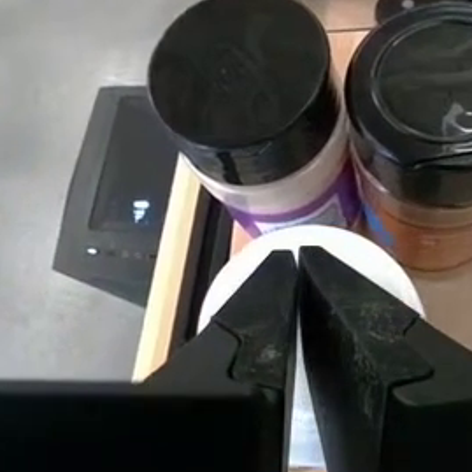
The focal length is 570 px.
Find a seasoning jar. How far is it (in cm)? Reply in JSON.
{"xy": [450, 78], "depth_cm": 12.2}
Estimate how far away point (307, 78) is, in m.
0.12
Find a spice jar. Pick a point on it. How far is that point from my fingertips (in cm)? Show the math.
Where the fingertips would meet: pixel (299, 272), depth ≈ 11.0 cm
Spice jar: pixel (244, 95), depth ≈ 12.6 cm
Ahead = object depth - fingertip depth = 12.6 - 11.0 = 1.6 cm
Right of the fingertips ≈ -1.0 cm
Down from the fingertips ≈ -3.6 cm
Straight-line distance = sqrt(ahead^2 + right^2 + down^2) = sqrt(1.6^2 + (-1.0)^2 + (-3.6)^2) = 4.1 cm
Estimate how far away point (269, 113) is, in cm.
12.4
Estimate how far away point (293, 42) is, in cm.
12.9
